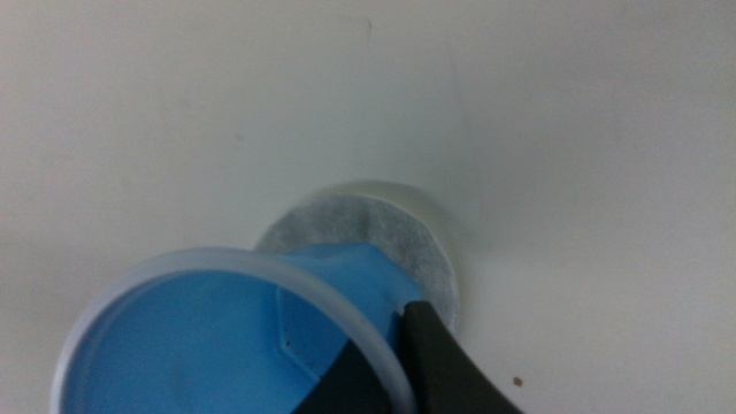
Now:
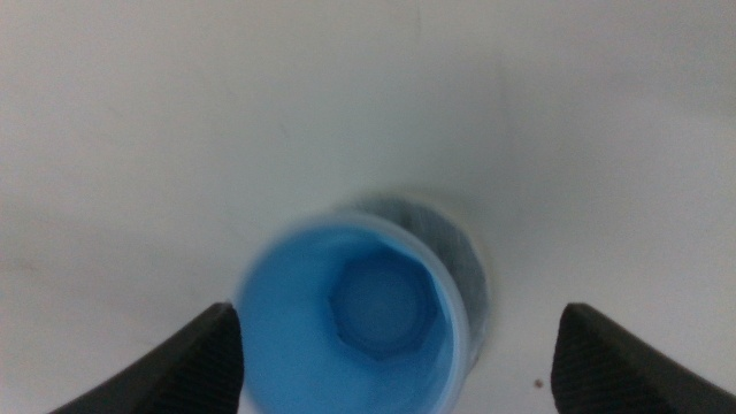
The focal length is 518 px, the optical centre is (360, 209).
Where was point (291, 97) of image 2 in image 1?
[240, 99]
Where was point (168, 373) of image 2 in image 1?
on the gripper
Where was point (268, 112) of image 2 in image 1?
[219, 117]
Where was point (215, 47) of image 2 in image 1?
[161, 55]
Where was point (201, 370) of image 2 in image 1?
on the gripper
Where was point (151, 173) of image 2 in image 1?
[107, 188]
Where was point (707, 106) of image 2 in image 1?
[672, 73]
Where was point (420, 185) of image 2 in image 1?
[377, 181]
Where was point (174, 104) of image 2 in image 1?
[125, 116]
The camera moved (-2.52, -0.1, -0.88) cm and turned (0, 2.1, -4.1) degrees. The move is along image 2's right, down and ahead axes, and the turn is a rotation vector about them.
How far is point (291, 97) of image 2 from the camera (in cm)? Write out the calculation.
Same point in image 1: (240, 99)
Lens distortion: small
Corrected for the turn = (240, 99) rotated by (0, -2.1, 4.1) degrees = (228, 89)
Shift in x = 228 - 291 = -63 px
Pixels from centre = 228 - 360 = -132 px
Depth = (focal length * move right - pixels from centre * move ahead) / shift = (518 * (-2.52) - (-132) * (-0.88)) / (-63) = (-1305.36 - 116.16) / (-63) = -1421.52 / (-63) = 22.6 cm
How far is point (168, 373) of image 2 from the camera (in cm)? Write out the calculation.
Same point in image 1: it moves with the camera, so can't triangulate
Depth by eye ≈ 8.6 cm
